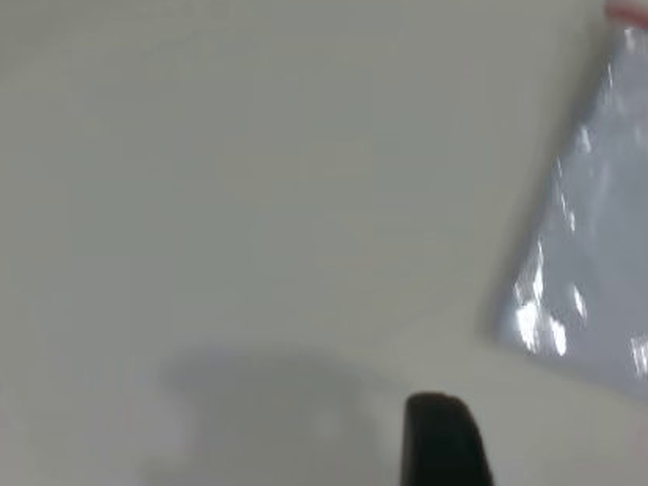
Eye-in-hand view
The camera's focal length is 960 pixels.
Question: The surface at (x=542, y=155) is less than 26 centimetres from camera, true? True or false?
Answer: false

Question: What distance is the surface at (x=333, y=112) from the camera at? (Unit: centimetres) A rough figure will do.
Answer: Close to 62 centimetres.

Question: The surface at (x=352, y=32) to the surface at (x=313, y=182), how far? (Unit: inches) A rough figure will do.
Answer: 4 inches

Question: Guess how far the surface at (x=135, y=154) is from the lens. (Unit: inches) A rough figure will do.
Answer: 24 inches.

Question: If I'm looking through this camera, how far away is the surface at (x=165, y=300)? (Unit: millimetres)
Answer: 607 millimetres or so.

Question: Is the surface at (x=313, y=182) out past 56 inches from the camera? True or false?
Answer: false

